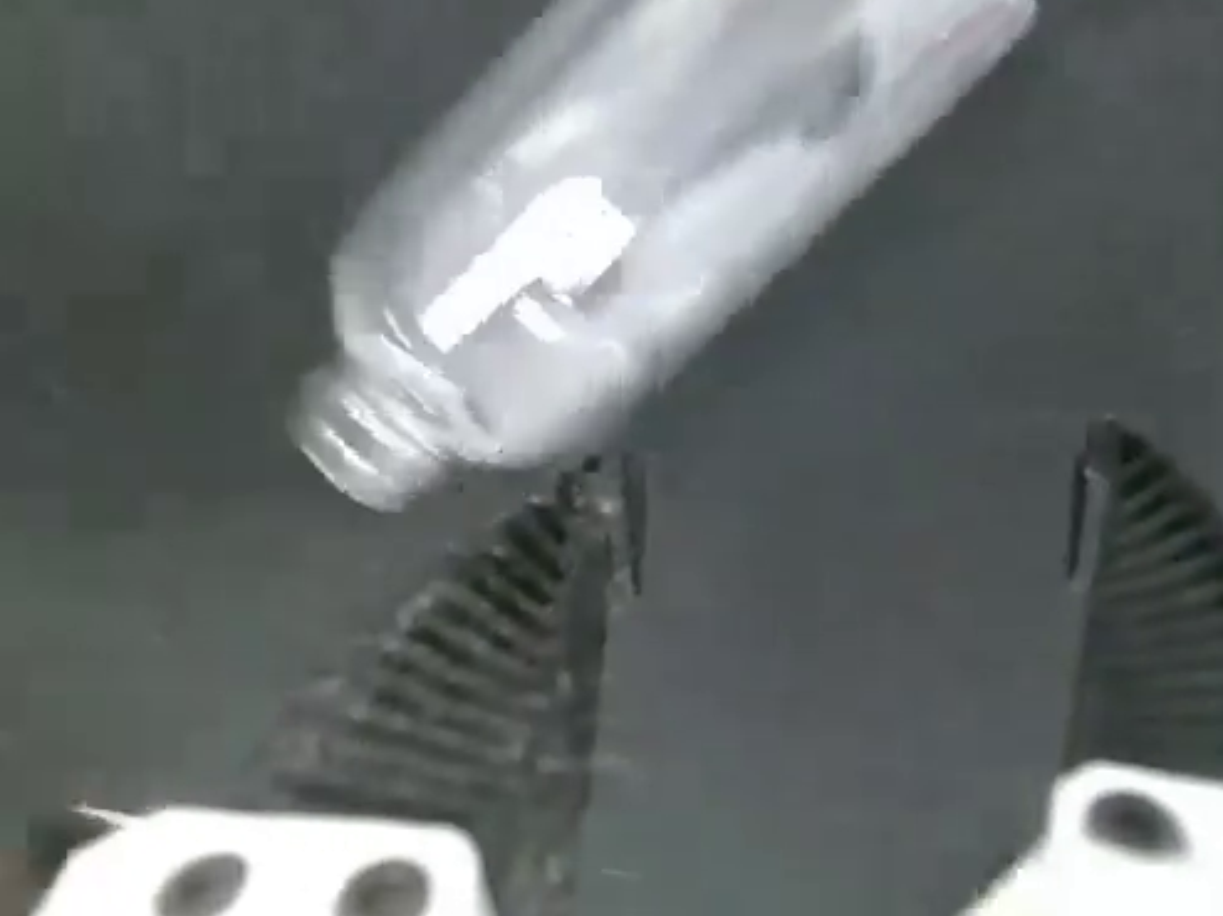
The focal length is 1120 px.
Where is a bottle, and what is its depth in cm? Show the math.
Pixel: (798, 1)
Opposite edges: (509, 52), (753, 296)
Size in pixels = √((753 - 509)² + (296 - 52)²) = 345 px
Real size ≈ 5.0 cm
Depth = focal length · real size / size in pixels = 1120 · 5.0 / 345 = 16.2 cm
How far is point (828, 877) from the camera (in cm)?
23.8
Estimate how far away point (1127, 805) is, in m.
0.079
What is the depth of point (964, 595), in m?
0.207
